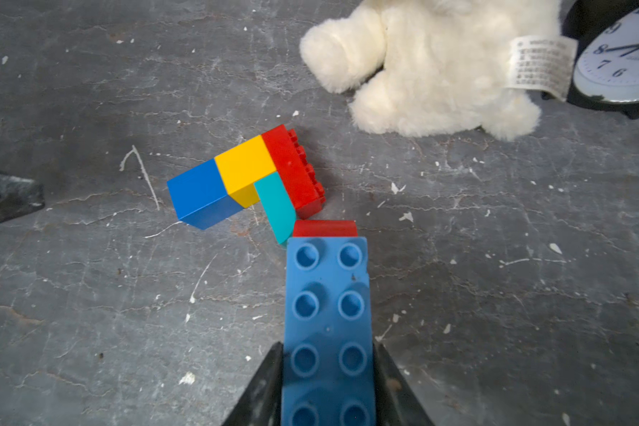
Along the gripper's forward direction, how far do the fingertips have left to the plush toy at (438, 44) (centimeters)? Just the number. 9.9
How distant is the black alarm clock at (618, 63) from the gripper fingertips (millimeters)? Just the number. 272
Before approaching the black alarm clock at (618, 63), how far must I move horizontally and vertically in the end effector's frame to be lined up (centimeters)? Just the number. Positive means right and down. 20.8, -10.2
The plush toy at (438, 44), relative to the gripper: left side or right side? right
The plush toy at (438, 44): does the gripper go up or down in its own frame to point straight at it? up
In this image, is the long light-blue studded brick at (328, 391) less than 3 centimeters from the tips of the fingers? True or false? True
